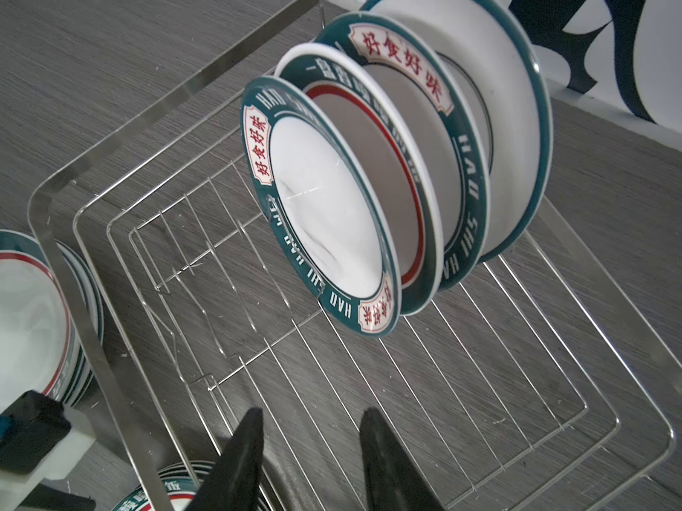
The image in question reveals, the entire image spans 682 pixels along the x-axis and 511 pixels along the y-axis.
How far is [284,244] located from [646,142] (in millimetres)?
381

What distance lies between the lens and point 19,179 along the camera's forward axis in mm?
313

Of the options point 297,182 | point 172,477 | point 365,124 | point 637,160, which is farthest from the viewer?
point 637,160

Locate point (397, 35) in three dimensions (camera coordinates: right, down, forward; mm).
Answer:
(26, -99, 142)

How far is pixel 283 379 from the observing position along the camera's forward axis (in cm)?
29.0

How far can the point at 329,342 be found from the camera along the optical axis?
0.29m

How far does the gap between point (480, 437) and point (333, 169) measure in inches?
10.90

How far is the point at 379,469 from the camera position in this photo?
0.254ft

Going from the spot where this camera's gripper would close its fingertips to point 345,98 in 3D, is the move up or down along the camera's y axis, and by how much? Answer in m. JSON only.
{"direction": "up", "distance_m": 0.132}

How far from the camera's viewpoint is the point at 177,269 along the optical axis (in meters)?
0.30

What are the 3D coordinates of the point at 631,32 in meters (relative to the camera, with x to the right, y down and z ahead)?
(0.262, -0.190, 0.291)

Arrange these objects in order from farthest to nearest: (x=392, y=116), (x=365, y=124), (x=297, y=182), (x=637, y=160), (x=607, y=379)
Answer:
(x=637, y=160)
(x=607, y=379)
(x=297, y=182)
(x=365, y=124)
(x=392, y=116)

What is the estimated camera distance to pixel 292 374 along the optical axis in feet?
0.95

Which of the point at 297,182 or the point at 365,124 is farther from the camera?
the point at 297,182

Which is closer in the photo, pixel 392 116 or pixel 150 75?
pixel 392 116

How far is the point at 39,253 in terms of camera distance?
26.1 centimetres

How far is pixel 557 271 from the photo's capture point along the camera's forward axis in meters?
0.30

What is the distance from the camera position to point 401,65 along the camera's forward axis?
153 mm

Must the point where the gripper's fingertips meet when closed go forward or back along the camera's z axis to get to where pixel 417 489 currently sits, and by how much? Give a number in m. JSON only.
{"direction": "back", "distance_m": 0.028}

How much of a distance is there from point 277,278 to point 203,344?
0.10m

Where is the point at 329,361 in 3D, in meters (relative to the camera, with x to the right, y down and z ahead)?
(-0.014, 0.102, 0.293)

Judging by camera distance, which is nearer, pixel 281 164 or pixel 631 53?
pixel 281 164

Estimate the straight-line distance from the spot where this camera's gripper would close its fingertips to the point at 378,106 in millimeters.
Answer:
127

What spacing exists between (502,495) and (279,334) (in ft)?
0.83

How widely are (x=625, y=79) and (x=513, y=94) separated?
0.29 m

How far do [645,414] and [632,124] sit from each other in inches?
10.73

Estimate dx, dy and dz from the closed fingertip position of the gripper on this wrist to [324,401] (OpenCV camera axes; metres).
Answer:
(-0.008, 0.087, 0.195)
